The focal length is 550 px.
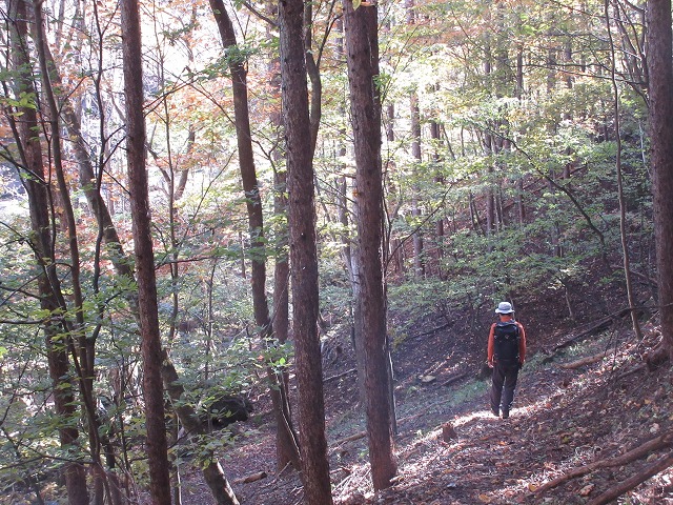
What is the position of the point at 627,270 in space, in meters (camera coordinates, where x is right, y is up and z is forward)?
(4.52, -0.29, 8.55)

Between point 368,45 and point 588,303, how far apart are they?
1114 cm

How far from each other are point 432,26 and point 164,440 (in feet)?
33.1

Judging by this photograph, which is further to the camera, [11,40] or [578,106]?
[578,106]

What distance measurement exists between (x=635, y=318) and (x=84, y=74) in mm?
8227

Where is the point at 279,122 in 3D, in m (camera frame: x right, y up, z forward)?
(-1.18, 2.68, 11.38)

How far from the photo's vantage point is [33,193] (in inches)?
274

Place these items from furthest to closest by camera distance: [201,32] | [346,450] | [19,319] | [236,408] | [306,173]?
[236,408]
[201,32]
[346,450]
[19,319]
[306,173]

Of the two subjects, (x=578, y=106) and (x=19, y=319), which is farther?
(x=578, y=106)

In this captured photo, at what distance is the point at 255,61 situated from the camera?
12.5 m

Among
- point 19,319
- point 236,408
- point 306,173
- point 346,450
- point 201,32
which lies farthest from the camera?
point 236,408

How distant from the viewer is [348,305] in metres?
16.7

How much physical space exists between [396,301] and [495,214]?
565 cm

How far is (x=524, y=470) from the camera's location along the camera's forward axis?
630 cm

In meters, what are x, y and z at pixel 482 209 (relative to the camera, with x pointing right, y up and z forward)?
(6.29, 1.84, 23.78)

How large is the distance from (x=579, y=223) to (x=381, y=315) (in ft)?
24.0

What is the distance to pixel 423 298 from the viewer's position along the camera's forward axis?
49.3 ft

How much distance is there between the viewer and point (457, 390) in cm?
1378

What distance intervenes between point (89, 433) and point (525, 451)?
5169mm

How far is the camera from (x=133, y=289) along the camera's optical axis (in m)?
5.77

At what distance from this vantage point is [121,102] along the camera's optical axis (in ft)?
52.2

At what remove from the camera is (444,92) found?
1305 cm
